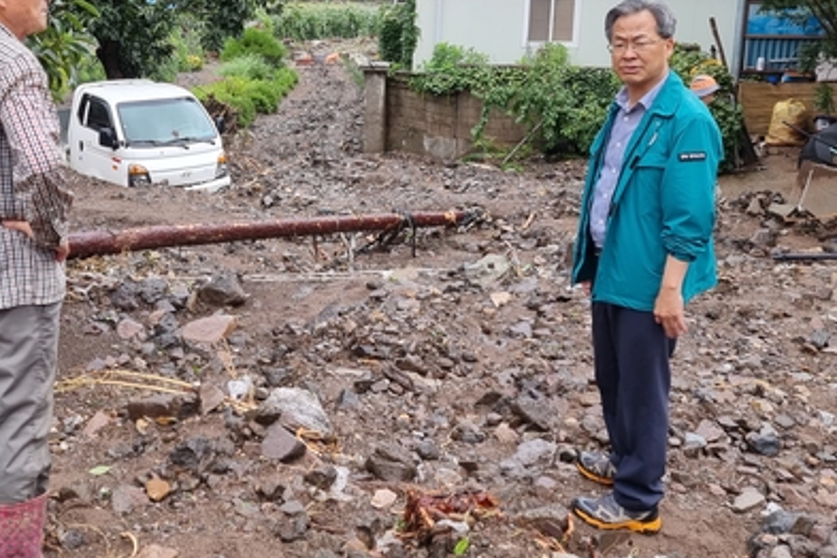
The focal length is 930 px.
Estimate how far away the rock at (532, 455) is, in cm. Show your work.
Edges: (500, 469), (556, 444)
True span: about 26.4 cm
Span in the image = sqrt((556 - 500)^2 + (469 - 444)^2) = 61 px
Distance from the camera = focal length * true span / span in the image = 930 * 26.4 / 61 = 402.5 cm
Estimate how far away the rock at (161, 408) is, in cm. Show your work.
Edges: (125, 406), (198, 405)
True span: about 31.1 cm
Span in the image = sqrt((198 - 125)^2 + (406 - 405)^2) = 73 px
Distance from the camera = focal length * true span / span in the image = 930 * 31.1 / 73 = 396.2 cm
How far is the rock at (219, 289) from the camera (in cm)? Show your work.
Edges: (196, 294), (248, 294)
True span: about 34.1 cm
Span in the image = 248 - 196 = 52 px
Distance from the camera = focal length * true span / span in the image = 930 * 34.1 / 52 = 609.9 cm
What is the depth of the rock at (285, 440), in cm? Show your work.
Edges: (260, 445), (305, 445)
True span: about 17.7 cm
Span in the image = 305 - 260 = 45 px
Distance from the camera = focal length * true span / span in the image = 930 * 17.7 / 45 = 365.8 cm
